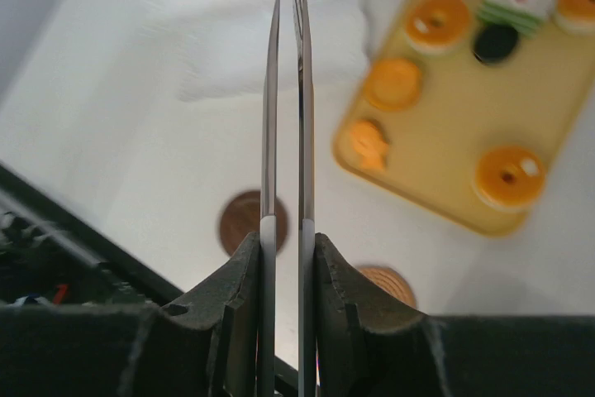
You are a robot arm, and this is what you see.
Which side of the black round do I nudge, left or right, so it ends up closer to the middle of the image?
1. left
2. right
2

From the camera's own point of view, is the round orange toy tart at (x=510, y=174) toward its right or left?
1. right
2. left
1

